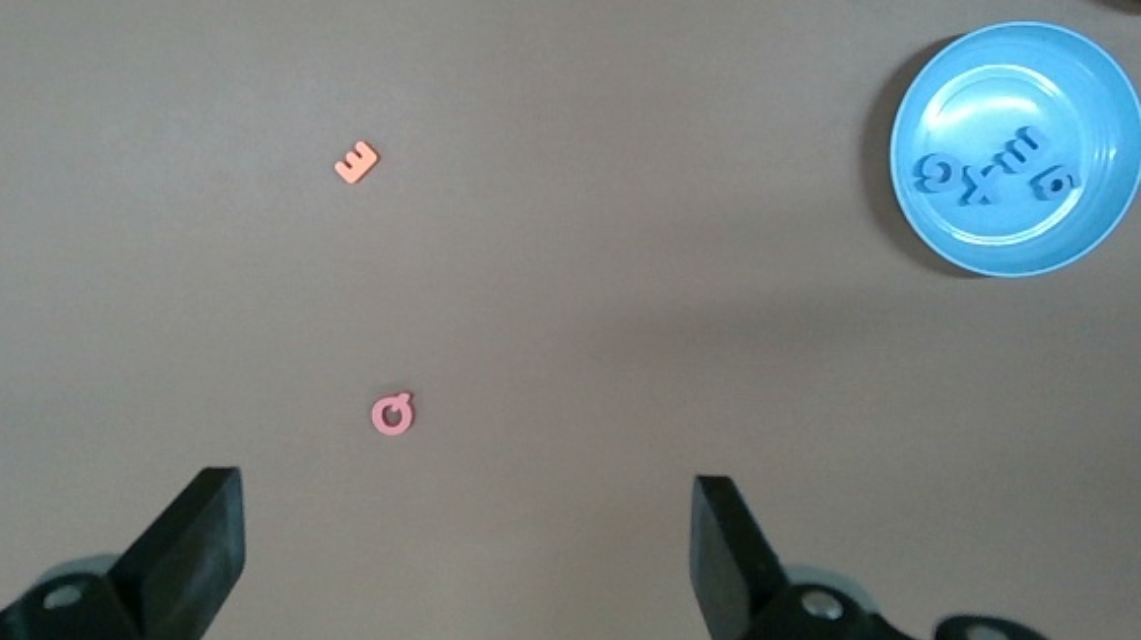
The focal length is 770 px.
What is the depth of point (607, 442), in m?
0.64
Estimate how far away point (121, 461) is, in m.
0.64
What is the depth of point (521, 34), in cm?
61.3
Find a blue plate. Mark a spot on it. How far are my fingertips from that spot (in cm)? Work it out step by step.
Where the fingertips would meet: pixel (468, 511), depth: about 16.4 cm
Blue plate: pixel (1015, 134), depth: about 60.8 cm
Forward = object depth - fingertip depth = 60.8 - 16.4 = 44.4 cm
Right of the fingertips: about 41.1 cm
Down from the fingertips: about -13.3 cm
Straight-line distance = sqrt(forward^2 + right^2 + down^2) = sqrt(44.4^2 + 41.1^2 + (-13.3)^2) = 61.9 cm
